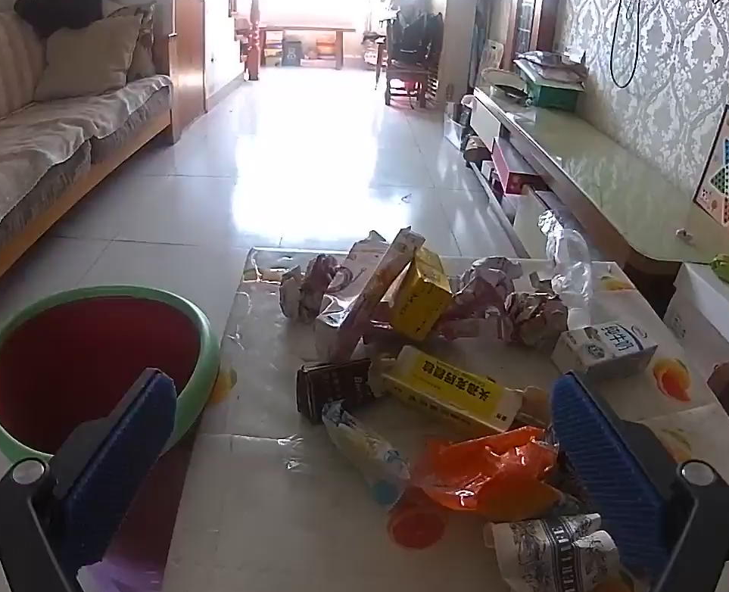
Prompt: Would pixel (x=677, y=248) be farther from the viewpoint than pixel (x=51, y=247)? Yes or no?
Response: no

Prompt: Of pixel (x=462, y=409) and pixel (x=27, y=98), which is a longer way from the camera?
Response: pixel (x=27, y=98)

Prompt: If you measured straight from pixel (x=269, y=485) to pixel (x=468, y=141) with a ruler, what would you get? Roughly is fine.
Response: 207 cm

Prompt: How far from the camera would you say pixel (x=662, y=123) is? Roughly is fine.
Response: 118 cm

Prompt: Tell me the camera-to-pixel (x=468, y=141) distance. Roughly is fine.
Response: 212 cm

